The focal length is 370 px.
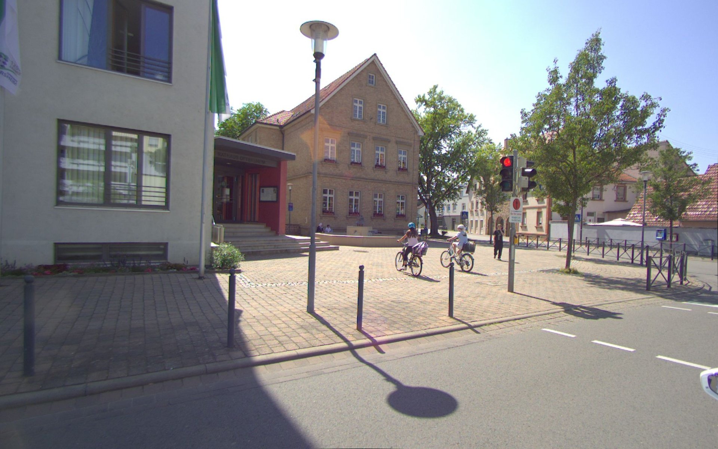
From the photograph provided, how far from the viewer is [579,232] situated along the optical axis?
3746cm

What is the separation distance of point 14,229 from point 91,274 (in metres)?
2.39

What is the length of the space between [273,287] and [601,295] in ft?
24.3

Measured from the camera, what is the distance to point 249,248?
13348mm

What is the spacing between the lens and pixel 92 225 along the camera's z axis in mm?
8991

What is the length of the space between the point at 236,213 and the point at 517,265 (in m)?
14.0

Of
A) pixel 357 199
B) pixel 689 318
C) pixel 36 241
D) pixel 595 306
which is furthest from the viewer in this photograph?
pixel 357 199

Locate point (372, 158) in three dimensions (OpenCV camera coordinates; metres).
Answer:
(0.96, -5.88, 32.82)

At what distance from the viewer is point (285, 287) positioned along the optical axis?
25.3 ft

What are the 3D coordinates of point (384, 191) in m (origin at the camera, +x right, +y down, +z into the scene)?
(2.13, -3.13, 33.70)

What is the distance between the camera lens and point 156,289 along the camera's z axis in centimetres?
690

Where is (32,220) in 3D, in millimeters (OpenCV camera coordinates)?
(-7505, -145, 8387)

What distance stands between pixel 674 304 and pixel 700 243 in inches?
1042

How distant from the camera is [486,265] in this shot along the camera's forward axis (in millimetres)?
13670

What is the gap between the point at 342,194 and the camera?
103ft

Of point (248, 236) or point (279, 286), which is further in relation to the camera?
point (248, 236)

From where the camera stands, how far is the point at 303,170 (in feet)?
101

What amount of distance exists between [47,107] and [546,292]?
40.2ft

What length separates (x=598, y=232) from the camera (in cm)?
3537

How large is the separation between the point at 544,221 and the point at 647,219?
398 inches

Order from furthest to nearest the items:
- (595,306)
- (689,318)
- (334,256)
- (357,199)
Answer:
(357,199) → (334,256) → (595,306) → (689,318)

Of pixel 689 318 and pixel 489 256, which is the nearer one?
pixel 689 318

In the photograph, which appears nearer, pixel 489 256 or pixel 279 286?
pixel 279 286
